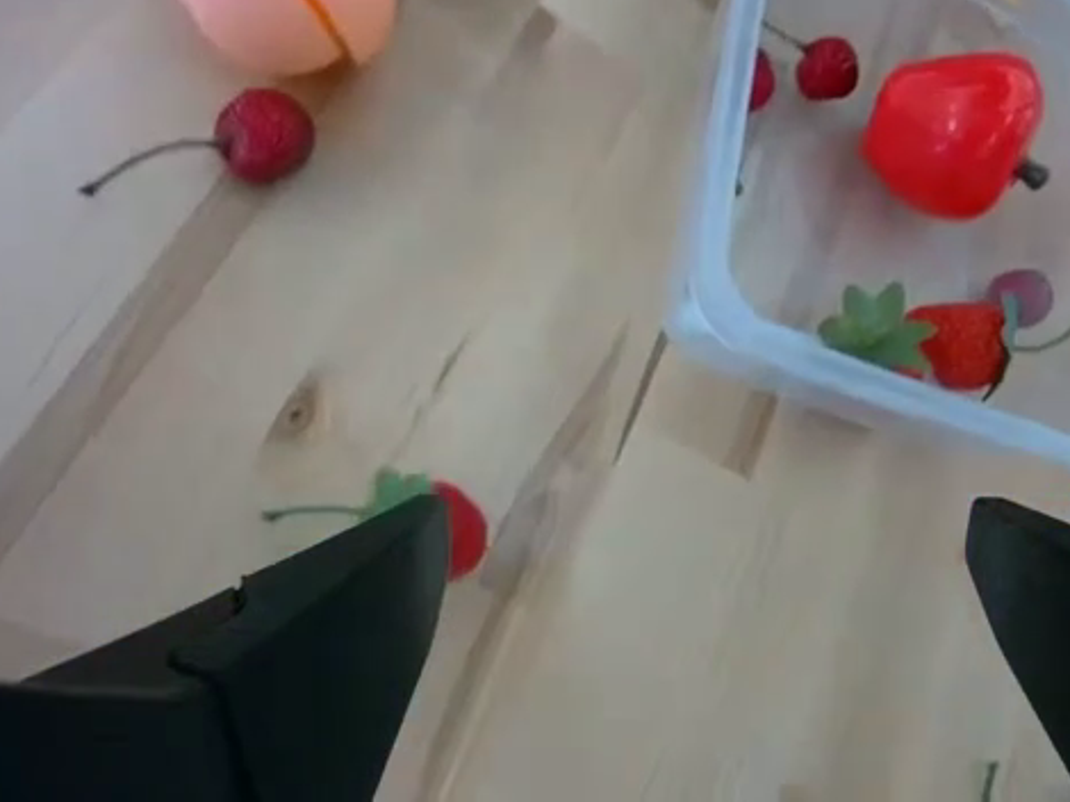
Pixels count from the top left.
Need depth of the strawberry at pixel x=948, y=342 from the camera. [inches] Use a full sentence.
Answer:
From the viewpoint of this photo, the strawberry at pixel x=948, y=342 is 10.1 inches away.
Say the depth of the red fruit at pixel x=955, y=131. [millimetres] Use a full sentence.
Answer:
The red fruit at pixel x=955, y=131 sits 247 millimetres from the camera.
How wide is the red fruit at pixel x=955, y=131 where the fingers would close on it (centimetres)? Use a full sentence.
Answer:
The red fruit at pixel x=955, y=131 is roughly 5.7 centimetres across.
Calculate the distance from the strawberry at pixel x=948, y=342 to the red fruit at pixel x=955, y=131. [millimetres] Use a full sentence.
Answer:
Measured in 3D, the distance from the strawberry at pixel x=948, y=342 to the red fruit at pixel x=955, y=131 is 71 millimetres.
